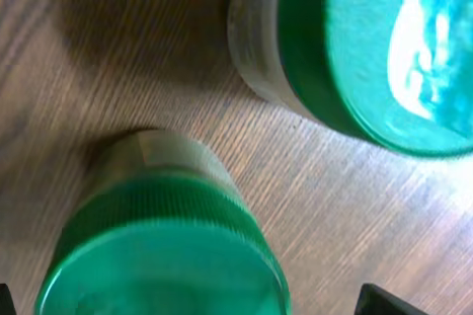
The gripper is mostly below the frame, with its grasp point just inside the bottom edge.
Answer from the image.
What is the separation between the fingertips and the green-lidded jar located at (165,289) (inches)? 0.7
